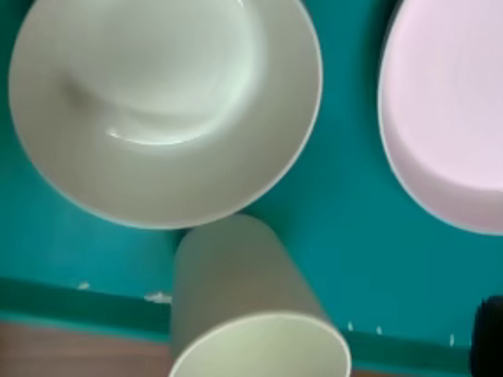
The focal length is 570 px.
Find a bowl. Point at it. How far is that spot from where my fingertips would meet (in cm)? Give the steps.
Where the fingertips would meet: pixel (196, 317), depth ≈ 9.5 cm
Bowl: pixel (164, 76), depth ≈ 26.2 cm
Forward = object depth − fingertip depth = 26.2 − 9.5 = 16.7 cm
Right of the fingertips ≈ -1.6 cm
Down from the fingertips ≈ -5.1 cm
Total distance = √(forward² + right² + down²) = √(16.7² + (-1.6)² + (-5.1)²) = 17.5 cm
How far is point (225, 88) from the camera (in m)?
0.267
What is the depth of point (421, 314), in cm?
35.1
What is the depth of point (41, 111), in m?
0.229
